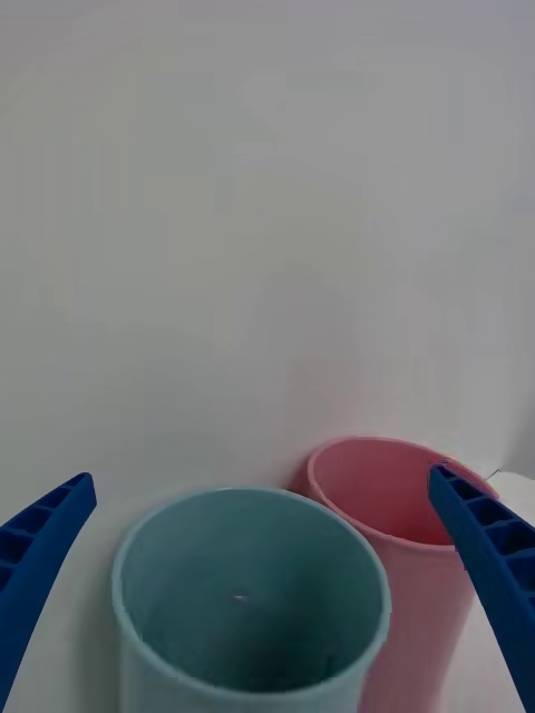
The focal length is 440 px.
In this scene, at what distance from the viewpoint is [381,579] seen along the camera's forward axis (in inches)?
10.61

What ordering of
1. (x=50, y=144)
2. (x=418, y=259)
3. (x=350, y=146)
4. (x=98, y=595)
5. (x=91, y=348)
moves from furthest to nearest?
(x=418, y=259)
(x=350, y=146)
(x=98, y=595)
(x=91, y=348)
(x=50, y=144)

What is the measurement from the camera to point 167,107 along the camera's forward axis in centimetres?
24.4

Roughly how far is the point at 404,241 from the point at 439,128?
10.9 cm

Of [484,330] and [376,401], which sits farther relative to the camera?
[484,330]

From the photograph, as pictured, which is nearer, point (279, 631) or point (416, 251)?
point (279, 631)

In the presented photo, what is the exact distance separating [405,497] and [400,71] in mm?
400

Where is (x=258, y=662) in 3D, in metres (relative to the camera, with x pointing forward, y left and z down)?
(0.360, 0.007, 0.252)

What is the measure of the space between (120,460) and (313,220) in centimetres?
22.6

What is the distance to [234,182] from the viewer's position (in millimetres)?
285

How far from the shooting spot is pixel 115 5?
21.4 cm

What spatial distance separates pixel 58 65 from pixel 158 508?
0.268 meters

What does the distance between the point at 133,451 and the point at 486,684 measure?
445 millimetres

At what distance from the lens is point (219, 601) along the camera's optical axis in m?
0.355

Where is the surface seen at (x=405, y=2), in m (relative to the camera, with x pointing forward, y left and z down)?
(0.337, -0.108, -0.277)

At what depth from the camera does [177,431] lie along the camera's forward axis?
12.29 inches

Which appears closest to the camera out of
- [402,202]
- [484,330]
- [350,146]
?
[350,146]

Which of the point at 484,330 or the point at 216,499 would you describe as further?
the point at 484,330

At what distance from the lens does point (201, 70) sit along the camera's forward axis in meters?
0.250

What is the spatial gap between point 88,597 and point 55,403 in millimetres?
150

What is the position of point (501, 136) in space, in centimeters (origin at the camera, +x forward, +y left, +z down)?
(49.0, -26.5, -25.2)

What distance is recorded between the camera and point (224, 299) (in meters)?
0.307

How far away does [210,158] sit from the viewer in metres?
0.269
